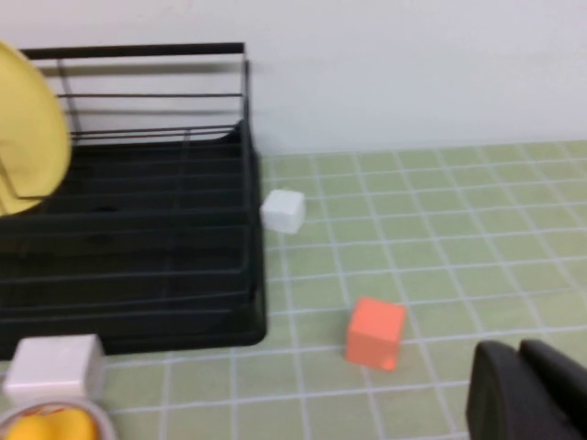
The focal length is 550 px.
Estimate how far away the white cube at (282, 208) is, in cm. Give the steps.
Physical size ≈ 4.0 cm
Edge pixels: (280, 232), (285, 190)
Apparent size = sqrt((285 - 280)^2 + (232 - 190)^2) = 42 px
Depth = focal length * physical size / apparent size = 550 * 4.0 / 42 = 52.4 cm
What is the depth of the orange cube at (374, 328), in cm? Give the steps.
Physical size ≈ 5.0 cm
Edge pixels: (368, 367), (380, 300)
Apparent size = sqrt((380 - 368)^2 + (367 - 300)^2) = 68 px
Depth = focal length * physical size / apparent size = 550 * 5.0 / 68 = 40.4 cm
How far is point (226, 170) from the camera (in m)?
0.58
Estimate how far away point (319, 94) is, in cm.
62.9
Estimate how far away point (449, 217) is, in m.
0.56
